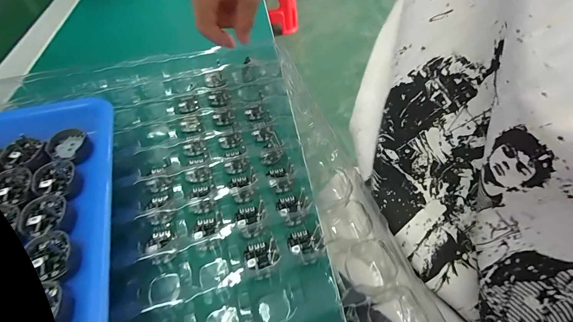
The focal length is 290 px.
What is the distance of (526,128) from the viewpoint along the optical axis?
14.2cm

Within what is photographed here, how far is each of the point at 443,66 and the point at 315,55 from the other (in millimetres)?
1464

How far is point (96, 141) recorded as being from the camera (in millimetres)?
225

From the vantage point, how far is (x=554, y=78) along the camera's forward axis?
0.128 m

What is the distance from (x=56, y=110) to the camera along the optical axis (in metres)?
0.228

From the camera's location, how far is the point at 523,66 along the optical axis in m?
0.137

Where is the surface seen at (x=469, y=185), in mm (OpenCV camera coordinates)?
(141, 19, 227)

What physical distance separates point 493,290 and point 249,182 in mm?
188

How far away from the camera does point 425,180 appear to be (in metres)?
0.241

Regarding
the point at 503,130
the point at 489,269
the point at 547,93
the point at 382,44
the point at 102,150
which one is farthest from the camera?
the point at 382,44

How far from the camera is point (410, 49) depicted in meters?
0.205

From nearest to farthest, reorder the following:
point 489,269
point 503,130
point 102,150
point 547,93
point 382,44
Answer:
point 547,93 < point 503,130 < point 489,269 < point 102,150 < point 382,44

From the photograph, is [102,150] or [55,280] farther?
[102,150]

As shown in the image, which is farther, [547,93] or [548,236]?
[548,236]

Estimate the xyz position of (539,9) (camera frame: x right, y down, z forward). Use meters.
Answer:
(0.109, -0.066, 0.127)

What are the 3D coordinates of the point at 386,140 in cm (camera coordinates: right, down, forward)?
(8.1, -1.7, 24.0)

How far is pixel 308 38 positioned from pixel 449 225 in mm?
1629

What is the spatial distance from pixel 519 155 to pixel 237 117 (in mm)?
224

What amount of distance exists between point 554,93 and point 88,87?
1.257 feet

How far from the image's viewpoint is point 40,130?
0.731ft

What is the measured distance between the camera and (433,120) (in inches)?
8.71

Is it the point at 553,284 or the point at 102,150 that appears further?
the point at 102,150

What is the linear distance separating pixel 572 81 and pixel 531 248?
0.321 ft
